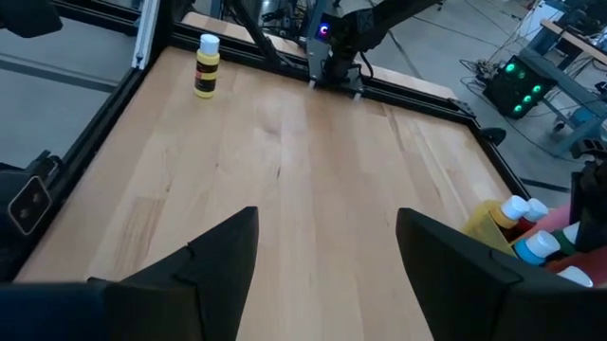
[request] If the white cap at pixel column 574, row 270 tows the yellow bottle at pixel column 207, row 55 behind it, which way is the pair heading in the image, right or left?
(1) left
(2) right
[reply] 2
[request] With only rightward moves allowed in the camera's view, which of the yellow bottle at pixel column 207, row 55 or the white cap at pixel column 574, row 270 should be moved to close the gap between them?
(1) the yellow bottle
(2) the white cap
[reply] 1
